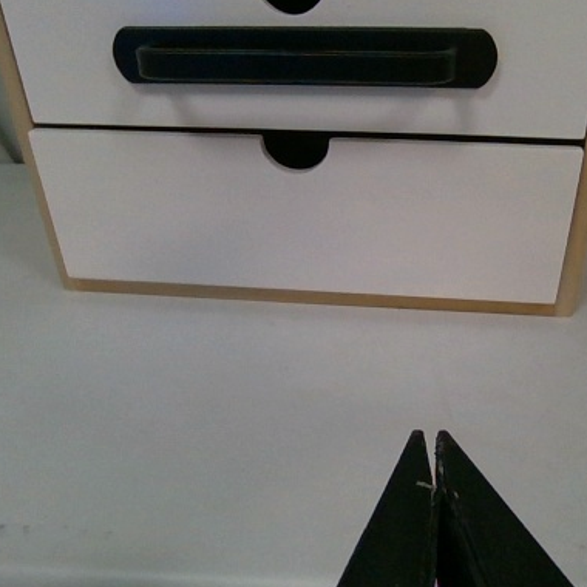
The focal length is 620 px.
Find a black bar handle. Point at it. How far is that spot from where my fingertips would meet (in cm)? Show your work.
Where the fingertips would meet: at (412, 445), depth ≈ 10.0 cm
Black bar handle: at (247, 56), depth ≈ 30.4 cm
Forward = object depth - fingertip depth = 30.4 - 10.0 = 20.4 cm
Right of the fingertips ≈ -6.5 cm
Down from the fingertips ≈ -14.7 cm
Total distance = √(forward² + right² + down²) = √(20.4² + (-6.5)² + (-14.7)²) = 26.0 cm
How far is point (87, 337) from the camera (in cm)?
38.7
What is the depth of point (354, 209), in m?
0.369
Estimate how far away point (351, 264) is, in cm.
39.0
